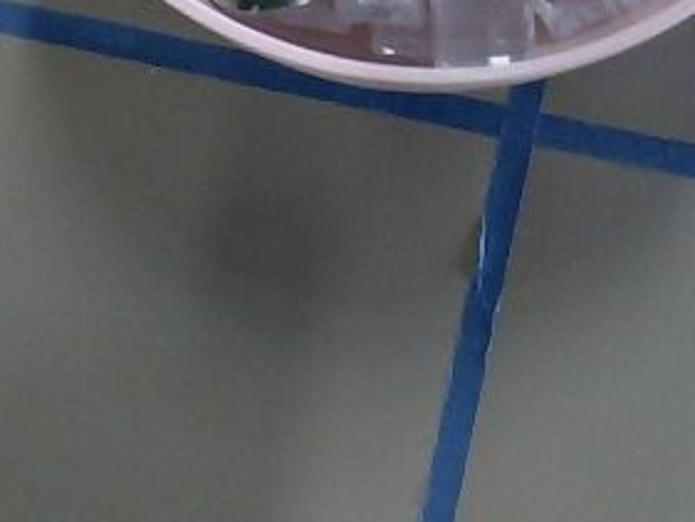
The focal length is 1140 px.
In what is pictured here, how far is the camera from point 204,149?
341 millimetres

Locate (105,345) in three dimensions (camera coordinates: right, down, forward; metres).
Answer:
(-0.071, 0.025, 0.337)

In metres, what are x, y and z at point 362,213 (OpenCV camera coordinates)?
(0.004, -0.014, 0.339)

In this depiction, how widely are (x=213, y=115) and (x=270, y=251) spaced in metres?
0.044

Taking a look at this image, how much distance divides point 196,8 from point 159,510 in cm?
15.6

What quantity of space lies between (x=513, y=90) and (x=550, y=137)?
1.8cm

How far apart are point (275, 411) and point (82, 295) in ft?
0.217

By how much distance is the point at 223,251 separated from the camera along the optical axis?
1.111 feet

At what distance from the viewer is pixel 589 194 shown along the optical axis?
0.338 m

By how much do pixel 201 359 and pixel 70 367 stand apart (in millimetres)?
38

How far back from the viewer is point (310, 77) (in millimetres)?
342

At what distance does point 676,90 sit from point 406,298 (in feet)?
0.332

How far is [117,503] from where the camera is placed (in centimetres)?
33.3

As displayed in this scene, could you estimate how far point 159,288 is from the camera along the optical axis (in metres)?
0.338

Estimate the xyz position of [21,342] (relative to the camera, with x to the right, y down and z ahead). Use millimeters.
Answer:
(-96, 24, 338)

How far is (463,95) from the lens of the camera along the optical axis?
341mm

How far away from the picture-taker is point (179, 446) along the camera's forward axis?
1.097 feet

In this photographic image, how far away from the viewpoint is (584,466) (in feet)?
1.087
